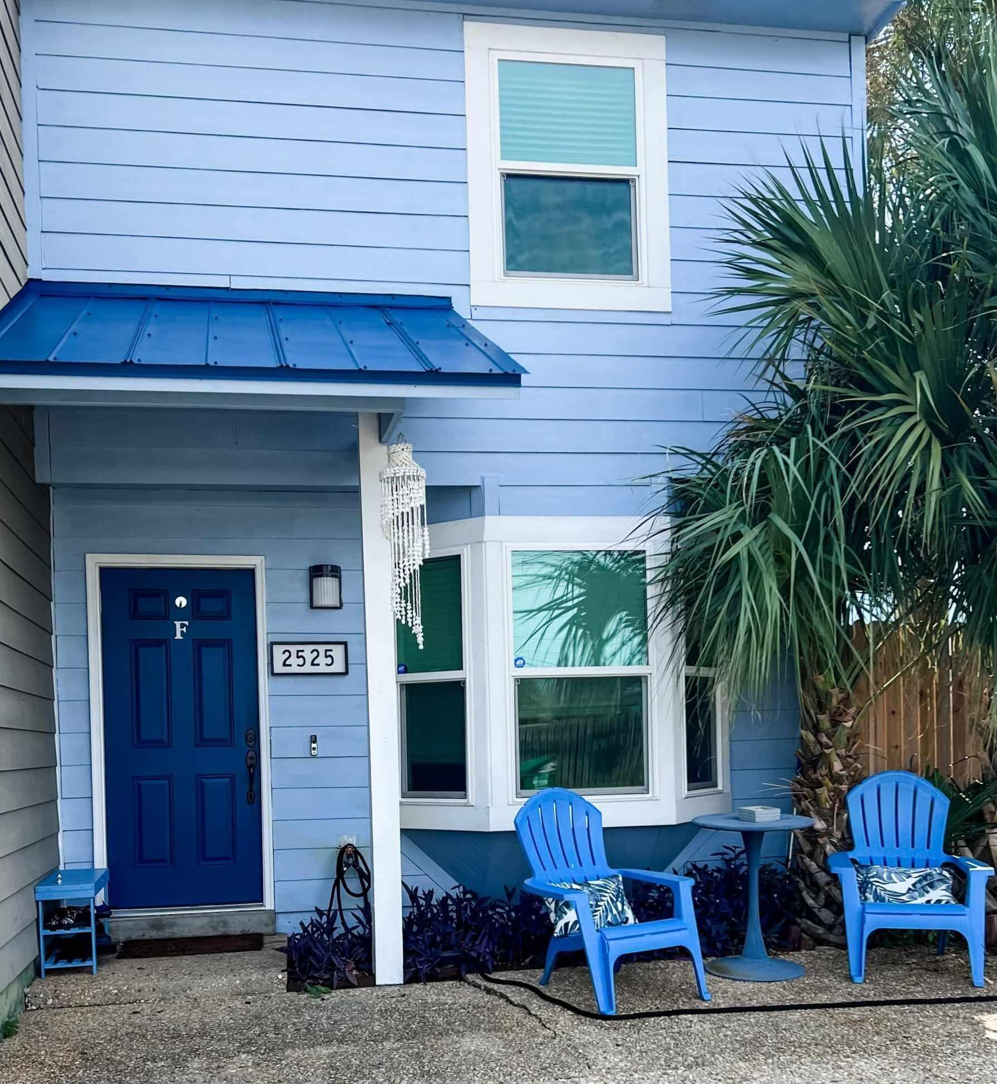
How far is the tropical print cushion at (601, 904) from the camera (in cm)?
511.3
